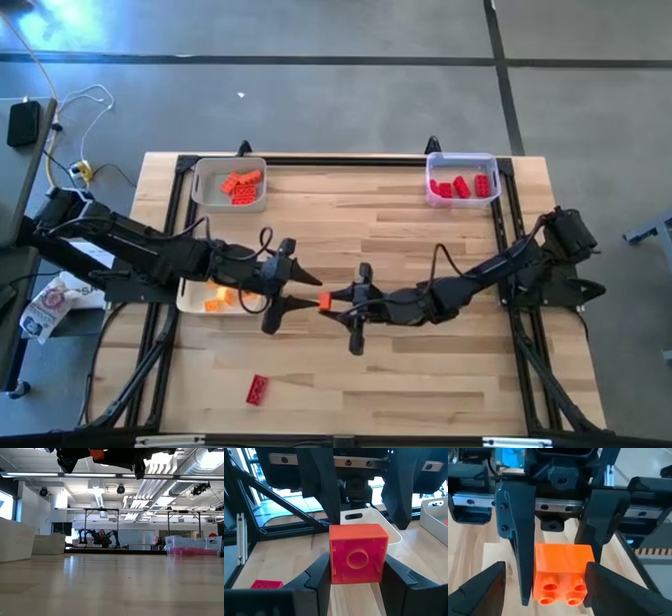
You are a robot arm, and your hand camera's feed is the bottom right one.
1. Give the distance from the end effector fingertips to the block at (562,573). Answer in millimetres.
10
